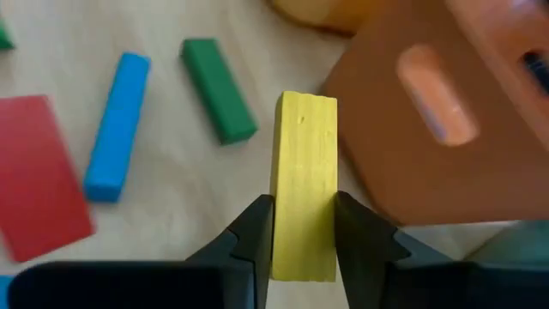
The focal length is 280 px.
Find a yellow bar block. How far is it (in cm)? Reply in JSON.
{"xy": [304, 172], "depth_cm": 10.5}
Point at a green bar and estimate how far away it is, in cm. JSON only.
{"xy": [224, 102], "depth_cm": 17.7}
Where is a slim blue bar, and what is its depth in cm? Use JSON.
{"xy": [111, 154], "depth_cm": 12.4}
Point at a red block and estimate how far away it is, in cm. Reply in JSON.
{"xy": [45, 215], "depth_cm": 11.5}
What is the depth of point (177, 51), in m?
0.193
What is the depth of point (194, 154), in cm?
16.8
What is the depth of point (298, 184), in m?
0.103
